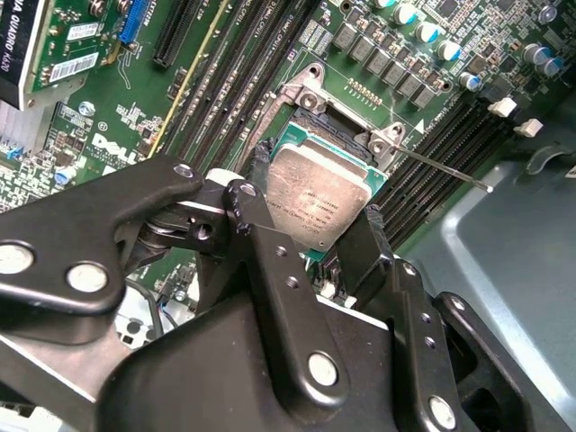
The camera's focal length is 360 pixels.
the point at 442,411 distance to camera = 6.9 cm
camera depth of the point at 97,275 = 6.3 cm
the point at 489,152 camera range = 20.2 cm
